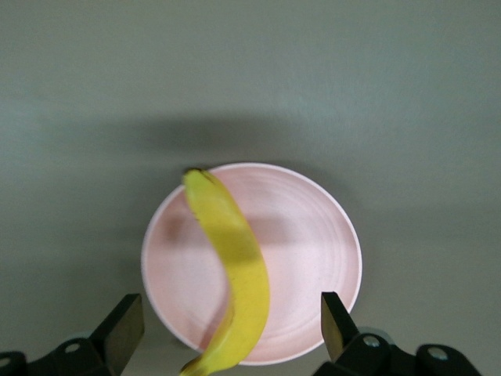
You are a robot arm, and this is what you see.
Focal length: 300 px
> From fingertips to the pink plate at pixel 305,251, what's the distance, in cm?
13.4
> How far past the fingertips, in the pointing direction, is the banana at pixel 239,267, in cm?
8.9
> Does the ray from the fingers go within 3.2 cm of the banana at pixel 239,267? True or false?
true
